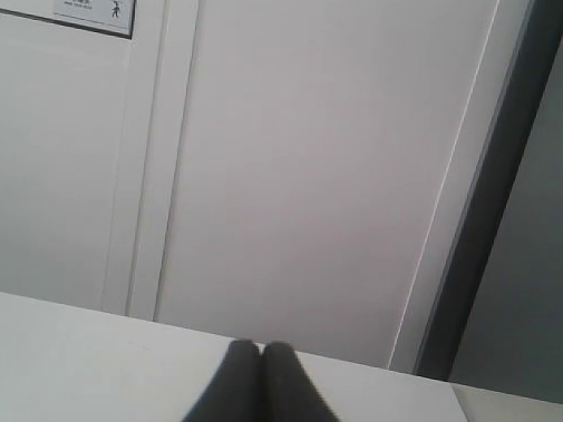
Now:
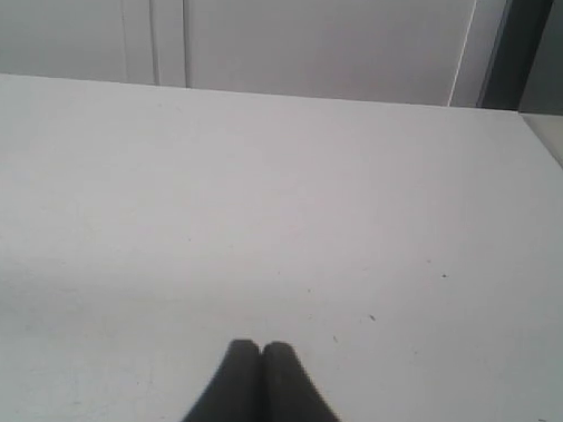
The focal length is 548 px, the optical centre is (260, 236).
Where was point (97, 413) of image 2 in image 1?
out of view
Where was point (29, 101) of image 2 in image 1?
[9, 327]
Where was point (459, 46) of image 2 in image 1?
[404, 292]
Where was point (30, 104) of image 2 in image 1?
[9, 330]
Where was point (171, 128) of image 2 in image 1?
[137, 371]
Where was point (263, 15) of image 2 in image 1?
[235, 245]
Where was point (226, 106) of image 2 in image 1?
[191, 349]
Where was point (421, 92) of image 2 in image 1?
[371, 327]
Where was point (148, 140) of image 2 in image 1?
[114, 385]
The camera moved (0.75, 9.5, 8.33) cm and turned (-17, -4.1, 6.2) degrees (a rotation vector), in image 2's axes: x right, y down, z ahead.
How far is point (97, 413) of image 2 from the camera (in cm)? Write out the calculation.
Same point in image 1: out of view, so can't triangulate
Estimated depth ≈ 30.3 cm
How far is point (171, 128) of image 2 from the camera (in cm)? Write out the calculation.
Same point in image 1: (137, 371)
Lens distortion: small
Without the rotation = (137, 371) rotated by (17, 4.1, -6.2) degrees = (187, 215)
Parallax in y = 215 − 128 = 87 px
Pixels from centre = 215 − 236 = -21 px
Depth = (focal length × move down − pixels from centre × move ahead) / parallax = (548 × 9.5 − (-21) × 8.33) / 87 = (5206 − (-174.93)) / 87 = 5380.93 / 87 = 61.8 cm
